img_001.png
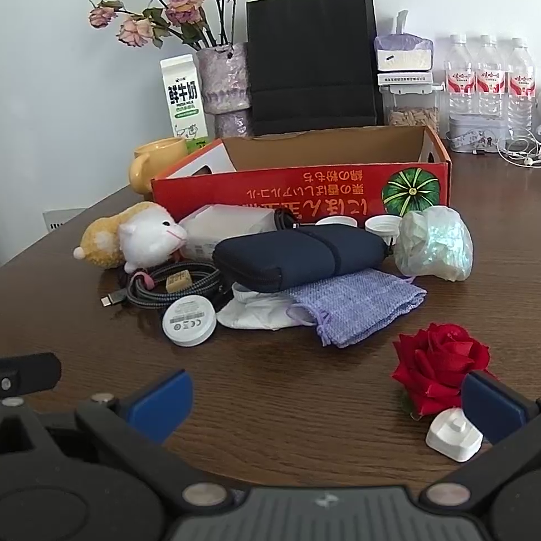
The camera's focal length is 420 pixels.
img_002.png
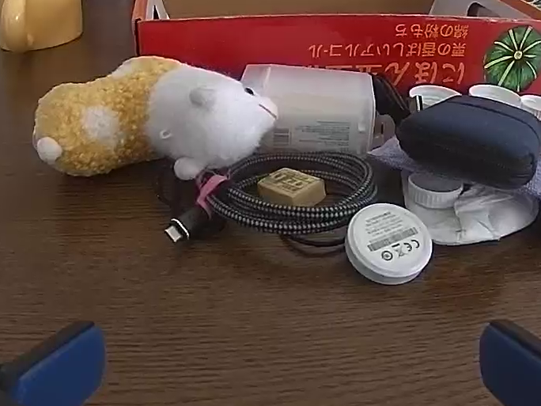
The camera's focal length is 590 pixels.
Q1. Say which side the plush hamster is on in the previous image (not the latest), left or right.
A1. Left.

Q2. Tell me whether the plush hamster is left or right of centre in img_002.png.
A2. Left.

